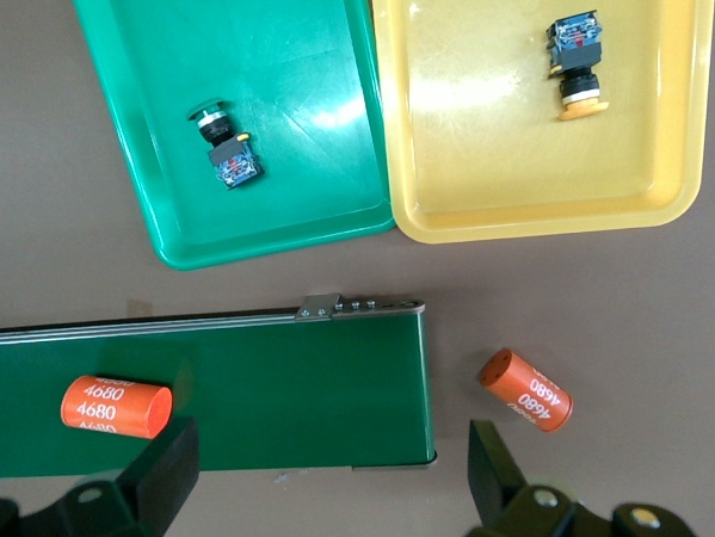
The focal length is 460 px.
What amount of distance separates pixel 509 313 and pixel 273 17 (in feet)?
1.168

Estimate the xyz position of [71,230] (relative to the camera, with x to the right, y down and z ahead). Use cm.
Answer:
(-30.2, -4.0, 49.0)

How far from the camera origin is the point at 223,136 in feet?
1.384

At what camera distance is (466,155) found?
16.67 inches

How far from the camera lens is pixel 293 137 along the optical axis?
438mm

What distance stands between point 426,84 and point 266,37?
0.151m

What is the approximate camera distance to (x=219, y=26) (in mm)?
419

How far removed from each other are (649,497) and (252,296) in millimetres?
480

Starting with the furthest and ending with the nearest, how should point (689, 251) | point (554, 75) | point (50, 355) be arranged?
point (50, 355) → point (689, 251) → point (554, 75)

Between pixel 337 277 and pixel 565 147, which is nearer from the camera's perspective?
pixel 565 147

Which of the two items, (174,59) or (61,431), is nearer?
(174,59)

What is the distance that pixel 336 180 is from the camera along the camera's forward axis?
0.443 m

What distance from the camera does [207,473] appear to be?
1.802 ft

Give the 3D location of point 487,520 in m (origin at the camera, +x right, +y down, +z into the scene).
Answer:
(0.034, 0.066, 0.120)

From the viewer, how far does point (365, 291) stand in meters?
0.469

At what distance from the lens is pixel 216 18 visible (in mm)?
418

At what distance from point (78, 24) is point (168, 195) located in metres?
0.175
